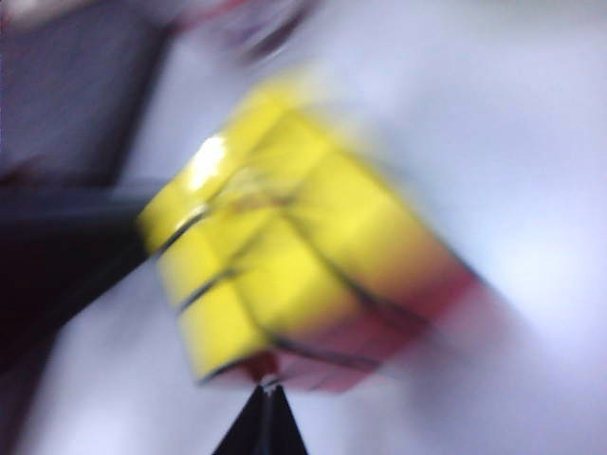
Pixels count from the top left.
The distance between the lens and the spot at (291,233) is 91 mm.
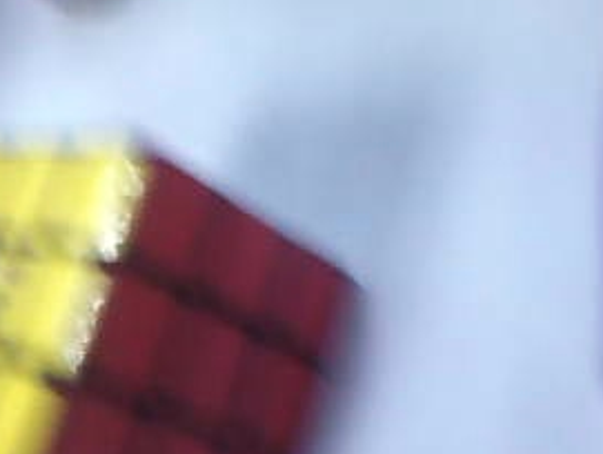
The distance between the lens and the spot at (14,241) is 174 mm.
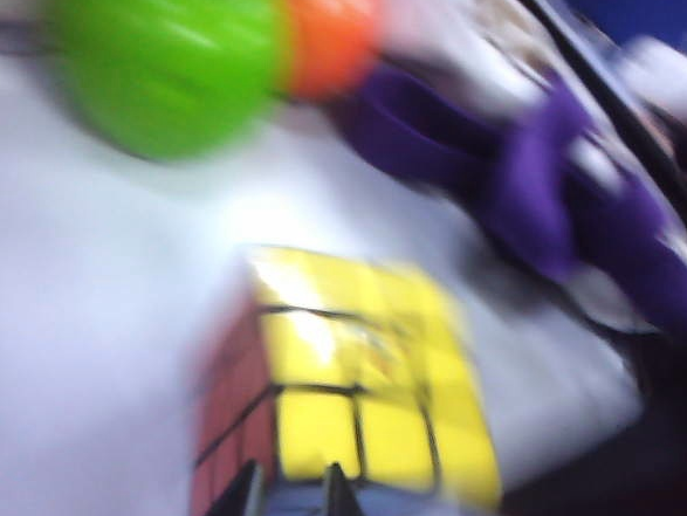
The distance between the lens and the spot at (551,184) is 231 mm.
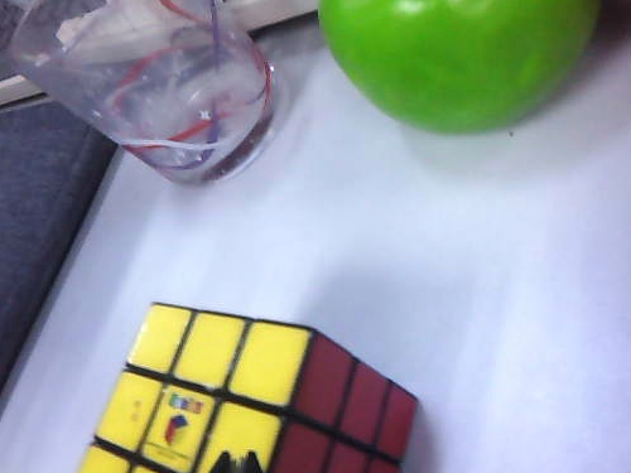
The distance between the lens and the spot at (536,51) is 158 mm.
